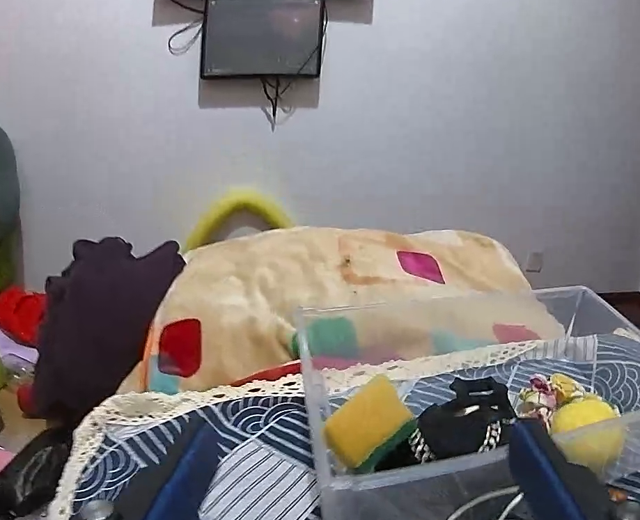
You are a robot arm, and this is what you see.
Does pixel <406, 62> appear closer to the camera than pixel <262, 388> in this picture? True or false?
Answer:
false
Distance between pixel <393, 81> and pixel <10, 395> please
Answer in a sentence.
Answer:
My estimate is 1.48 m.
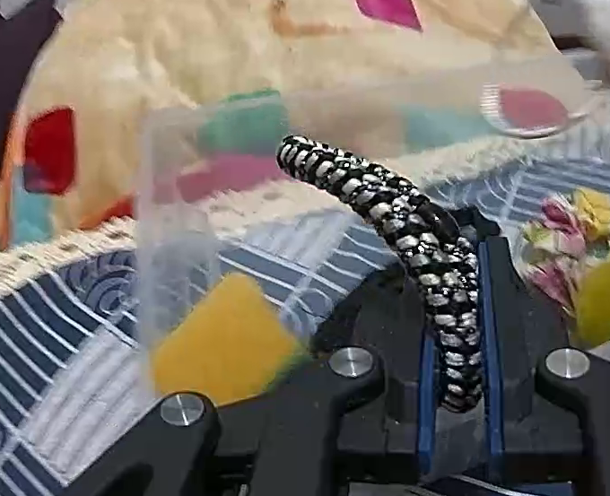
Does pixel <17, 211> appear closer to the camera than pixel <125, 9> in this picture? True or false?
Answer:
true
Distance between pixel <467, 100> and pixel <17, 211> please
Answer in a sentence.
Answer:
My estimate is 0.46 m.
